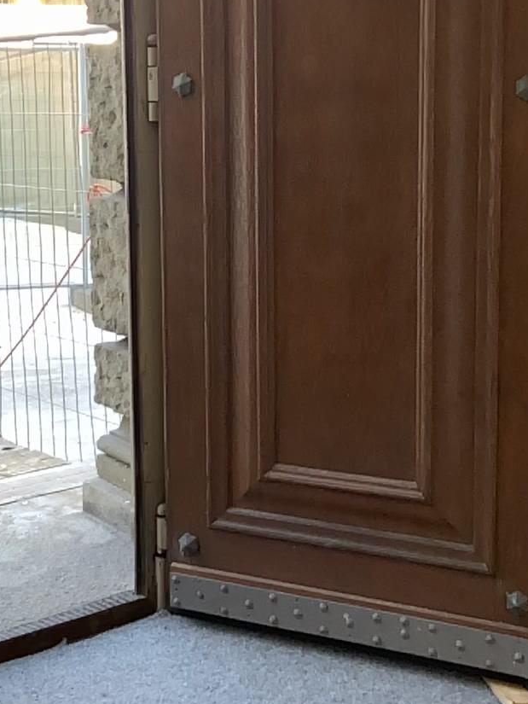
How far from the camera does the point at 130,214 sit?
378 cm

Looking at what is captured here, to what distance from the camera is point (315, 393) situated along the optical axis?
3.58 metres

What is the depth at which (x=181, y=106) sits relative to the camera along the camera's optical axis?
3.62 metres

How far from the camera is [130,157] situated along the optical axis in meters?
3.73

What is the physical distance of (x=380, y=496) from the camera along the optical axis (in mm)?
3540

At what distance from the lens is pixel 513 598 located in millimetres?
3403

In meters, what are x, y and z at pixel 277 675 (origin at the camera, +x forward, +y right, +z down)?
(3.57, 0.04, 0.83)

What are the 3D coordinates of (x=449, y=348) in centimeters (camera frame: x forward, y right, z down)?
(334, 46, -1)

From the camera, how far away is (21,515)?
4.71 meters

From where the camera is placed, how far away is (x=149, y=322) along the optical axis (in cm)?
382

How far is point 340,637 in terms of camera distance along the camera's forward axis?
368 centimetres
